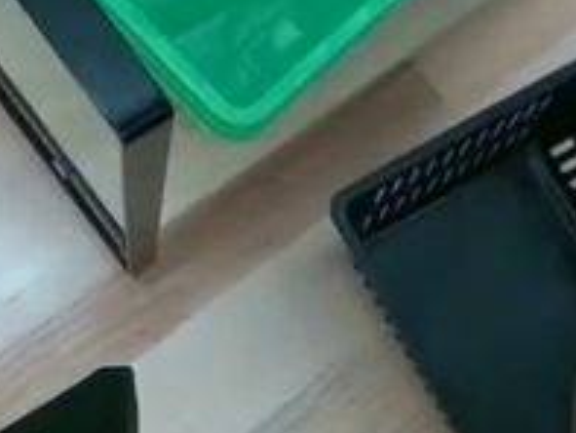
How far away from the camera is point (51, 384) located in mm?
320

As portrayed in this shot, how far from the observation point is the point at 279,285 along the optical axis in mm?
342

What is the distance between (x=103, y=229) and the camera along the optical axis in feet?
1.026

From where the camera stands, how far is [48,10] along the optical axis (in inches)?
6.32

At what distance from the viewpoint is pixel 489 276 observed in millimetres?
356

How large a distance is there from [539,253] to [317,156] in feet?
0.303

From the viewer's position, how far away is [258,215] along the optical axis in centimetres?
34.6

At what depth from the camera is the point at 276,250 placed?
1.131 ft

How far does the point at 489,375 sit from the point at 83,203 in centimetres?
15.9

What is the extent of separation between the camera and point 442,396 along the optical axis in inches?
12.07

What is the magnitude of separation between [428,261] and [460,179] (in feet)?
0.110

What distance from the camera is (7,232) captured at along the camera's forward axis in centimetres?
32.8

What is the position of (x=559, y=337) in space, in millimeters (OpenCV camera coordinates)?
(102, 46, 357)

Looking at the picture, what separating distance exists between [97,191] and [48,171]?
48 mm

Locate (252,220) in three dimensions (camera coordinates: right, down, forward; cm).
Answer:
(-1.3, 0.2, 34.5)

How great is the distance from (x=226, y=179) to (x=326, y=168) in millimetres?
64

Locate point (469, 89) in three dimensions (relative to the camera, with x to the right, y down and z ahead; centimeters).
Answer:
(7.0, -4.9, 37.2)
